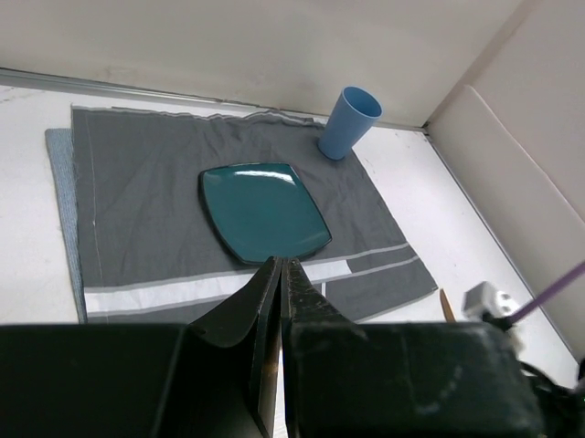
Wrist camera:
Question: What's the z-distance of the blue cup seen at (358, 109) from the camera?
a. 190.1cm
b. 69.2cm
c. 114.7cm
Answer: b. 69.2cm

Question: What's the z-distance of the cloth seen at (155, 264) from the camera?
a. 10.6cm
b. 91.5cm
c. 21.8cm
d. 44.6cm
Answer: d. 44.6cm

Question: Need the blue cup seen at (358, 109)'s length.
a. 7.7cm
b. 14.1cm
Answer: b. 14.1cm

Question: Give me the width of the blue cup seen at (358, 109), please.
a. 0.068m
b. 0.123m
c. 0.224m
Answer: a. 0.068m

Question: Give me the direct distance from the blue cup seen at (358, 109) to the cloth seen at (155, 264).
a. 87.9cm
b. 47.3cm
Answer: b. 47.3cm

